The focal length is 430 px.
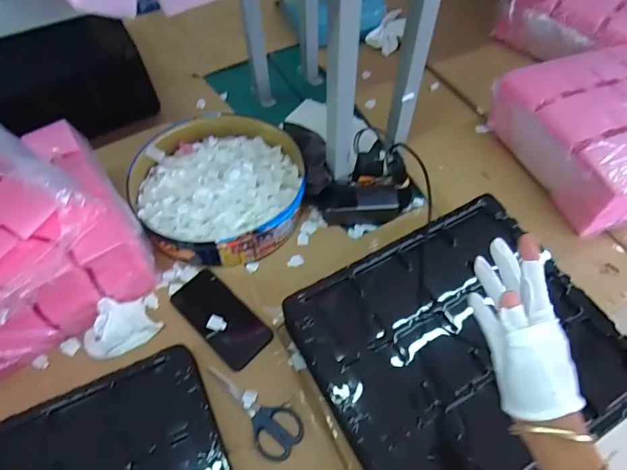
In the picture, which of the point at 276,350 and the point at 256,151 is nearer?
the point at 276,350

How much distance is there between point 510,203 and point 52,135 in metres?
0.79

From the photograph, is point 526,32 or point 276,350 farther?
point 526,32

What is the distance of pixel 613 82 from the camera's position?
75.8cm

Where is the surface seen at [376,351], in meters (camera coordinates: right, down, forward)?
(0.083, 0.154, 0.566)

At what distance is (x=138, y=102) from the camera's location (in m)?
0.89

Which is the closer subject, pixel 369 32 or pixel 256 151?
pixel 256 151

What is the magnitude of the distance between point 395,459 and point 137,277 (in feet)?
1.47

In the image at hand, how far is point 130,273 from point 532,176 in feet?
2.36

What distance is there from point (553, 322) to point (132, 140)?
0.80 meters

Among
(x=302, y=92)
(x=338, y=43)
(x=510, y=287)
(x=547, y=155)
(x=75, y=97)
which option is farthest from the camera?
(x=302, y=92)

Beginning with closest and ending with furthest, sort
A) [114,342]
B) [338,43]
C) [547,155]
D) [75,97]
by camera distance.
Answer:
[338,43] < [114,342] < [547,155] < [75,97]

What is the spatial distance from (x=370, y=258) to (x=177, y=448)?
14.08 inches

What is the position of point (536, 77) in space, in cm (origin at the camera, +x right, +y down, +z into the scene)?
(39.6, -28.0, 75.9)

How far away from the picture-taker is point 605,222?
704mm

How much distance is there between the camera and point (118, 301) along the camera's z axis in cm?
66.7

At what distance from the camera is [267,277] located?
2.352 feet

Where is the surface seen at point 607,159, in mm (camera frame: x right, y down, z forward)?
(459, -117, 667)

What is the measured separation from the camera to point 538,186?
2.563ft

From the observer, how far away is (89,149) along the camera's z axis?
0.72 metres

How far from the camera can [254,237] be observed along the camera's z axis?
682mm

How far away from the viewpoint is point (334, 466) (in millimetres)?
572

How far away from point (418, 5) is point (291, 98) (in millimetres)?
432
